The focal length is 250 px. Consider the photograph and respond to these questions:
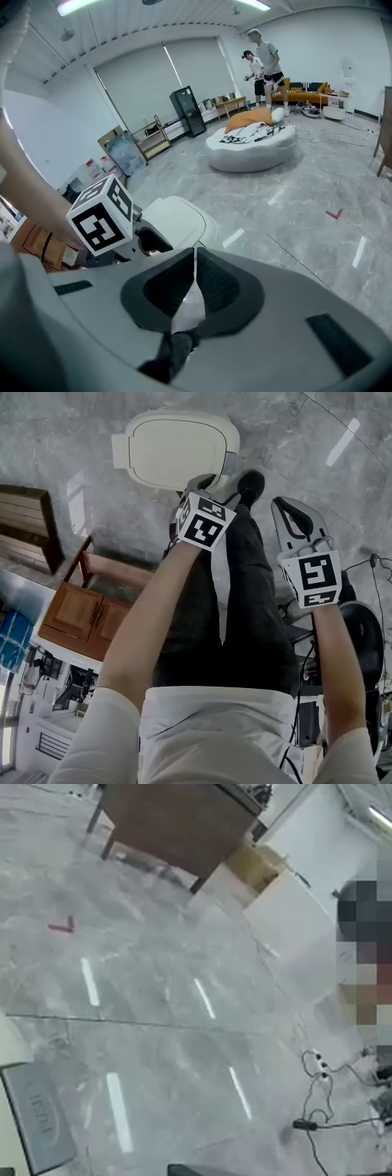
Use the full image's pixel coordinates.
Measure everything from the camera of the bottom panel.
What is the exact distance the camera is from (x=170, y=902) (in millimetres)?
1566

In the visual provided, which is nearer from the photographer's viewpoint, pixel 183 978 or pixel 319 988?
pixel 183 978

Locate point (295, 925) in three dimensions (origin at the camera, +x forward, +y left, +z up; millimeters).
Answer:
(2261, -827, 452)

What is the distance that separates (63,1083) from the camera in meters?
0.47

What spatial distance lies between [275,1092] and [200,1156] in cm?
56.8

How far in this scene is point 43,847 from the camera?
3.576ft

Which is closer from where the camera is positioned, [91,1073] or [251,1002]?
[91,1073]

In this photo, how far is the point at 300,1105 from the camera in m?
1.19

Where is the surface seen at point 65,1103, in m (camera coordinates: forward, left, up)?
(0.447, 0.265, -0.262)

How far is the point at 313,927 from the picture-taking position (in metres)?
2.19

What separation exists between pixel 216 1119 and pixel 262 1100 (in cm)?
30.8

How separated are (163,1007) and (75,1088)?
45.6cm

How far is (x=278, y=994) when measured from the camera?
182.1cm

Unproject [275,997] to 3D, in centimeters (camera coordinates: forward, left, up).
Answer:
(175.2, -51.5, -9.8)

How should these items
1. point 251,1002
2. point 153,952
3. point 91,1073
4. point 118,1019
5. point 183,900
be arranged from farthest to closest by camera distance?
point 183,900 → point 251,1002 → point 153,952 → point 118,1019 → point 91,1073

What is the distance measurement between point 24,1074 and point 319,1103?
161.1cm

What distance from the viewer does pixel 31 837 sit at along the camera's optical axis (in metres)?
1.10

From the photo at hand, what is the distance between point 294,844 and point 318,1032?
4673mm

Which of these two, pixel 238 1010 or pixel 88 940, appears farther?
pixel 238 1010

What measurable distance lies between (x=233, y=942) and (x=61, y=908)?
3.937 ft

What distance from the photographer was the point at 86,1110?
0.47 metres

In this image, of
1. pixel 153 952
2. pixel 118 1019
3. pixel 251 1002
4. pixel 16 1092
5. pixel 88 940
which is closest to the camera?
pixel 16 1092

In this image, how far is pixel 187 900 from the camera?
5.823ft
